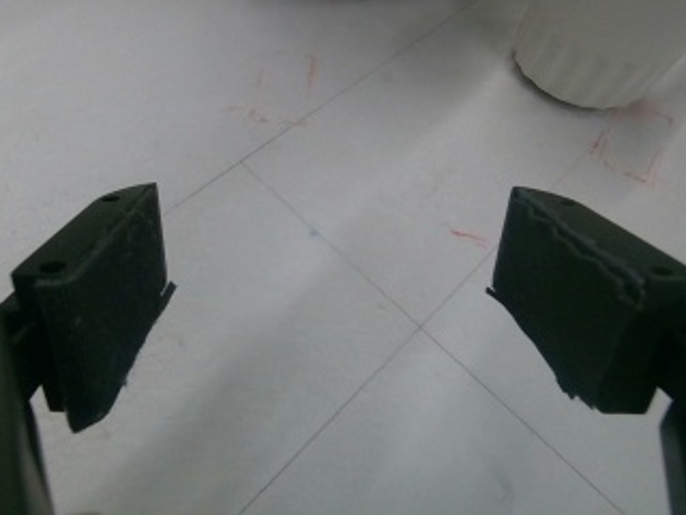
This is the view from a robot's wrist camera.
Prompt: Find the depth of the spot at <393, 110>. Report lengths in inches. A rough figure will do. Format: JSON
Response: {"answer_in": 8}

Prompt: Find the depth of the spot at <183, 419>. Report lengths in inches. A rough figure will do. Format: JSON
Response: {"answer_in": 5}

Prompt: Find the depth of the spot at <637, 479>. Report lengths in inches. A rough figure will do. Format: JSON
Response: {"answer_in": 6}

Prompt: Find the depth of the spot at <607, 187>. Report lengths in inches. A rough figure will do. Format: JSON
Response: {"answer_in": 8}

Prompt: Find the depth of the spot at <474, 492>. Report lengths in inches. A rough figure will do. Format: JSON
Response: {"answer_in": 5}

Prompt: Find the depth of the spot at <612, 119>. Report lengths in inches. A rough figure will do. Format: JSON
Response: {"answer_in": 8}

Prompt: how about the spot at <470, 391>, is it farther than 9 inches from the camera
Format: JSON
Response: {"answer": false}

